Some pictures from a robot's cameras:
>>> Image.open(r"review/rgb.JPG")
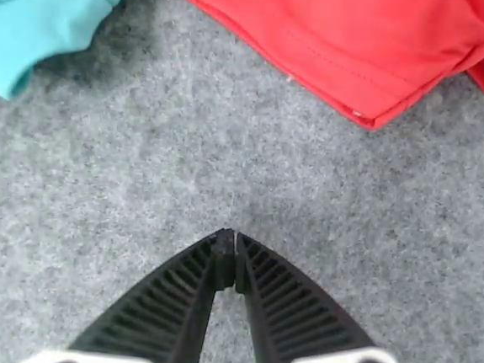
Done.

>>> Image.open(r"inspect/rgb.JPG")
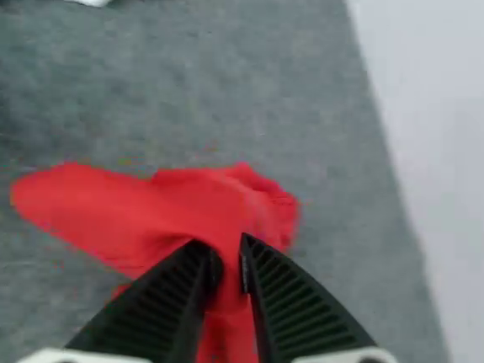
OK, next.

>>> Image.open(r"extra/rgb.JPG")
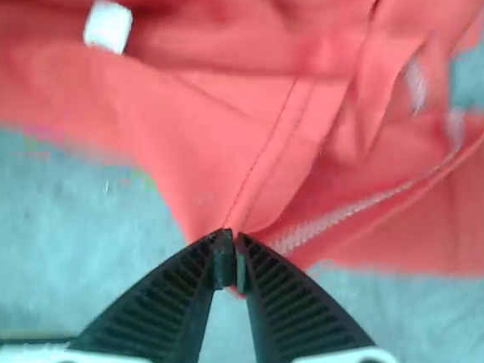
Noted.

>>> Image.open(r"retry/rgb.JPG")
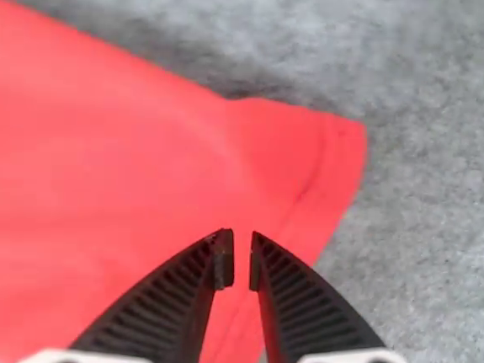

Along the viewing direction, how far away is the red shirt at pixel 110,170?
about 14.8 cm
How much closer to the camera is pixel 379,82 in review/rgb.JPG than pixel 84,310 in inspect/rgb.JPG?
16.5 cm
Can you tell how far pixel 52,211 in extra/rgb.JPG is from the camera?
about 21.1 cm
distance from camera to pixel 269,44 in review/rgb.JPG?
about 14.0 cm
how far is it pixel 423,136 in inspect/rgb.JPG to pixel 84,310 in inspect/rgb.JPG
about 36.4 cm
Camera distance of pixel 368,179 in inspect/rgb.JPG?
about 42.7 cm
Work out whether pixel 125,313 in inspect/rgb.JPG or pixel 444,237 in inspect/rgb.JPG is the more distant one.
pixel 444,237 in inspect/rgb.JPG
